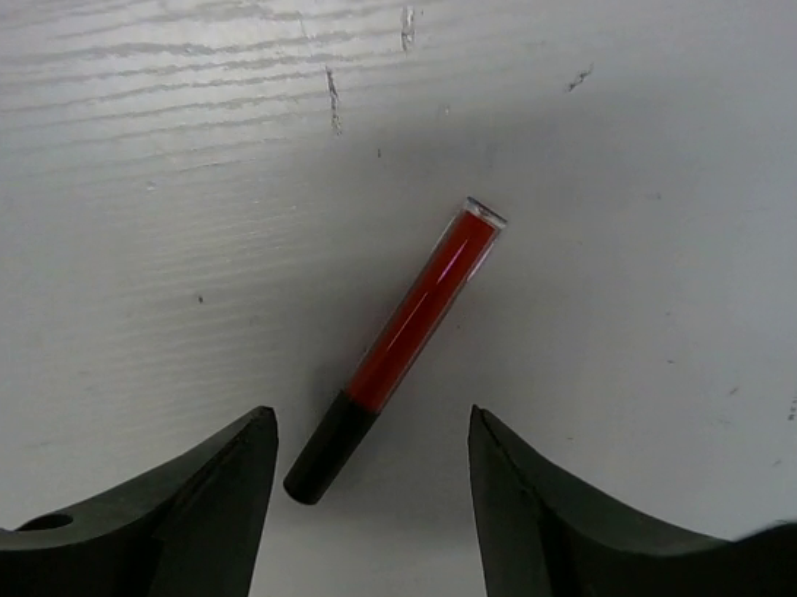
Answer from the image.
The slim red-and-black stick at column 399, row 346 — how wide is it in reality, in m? 0.013m
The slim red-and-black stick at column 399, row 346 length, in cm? 10.7cm, roughly.
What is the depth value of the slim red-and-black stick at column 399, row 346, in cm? Around 16.7cm.
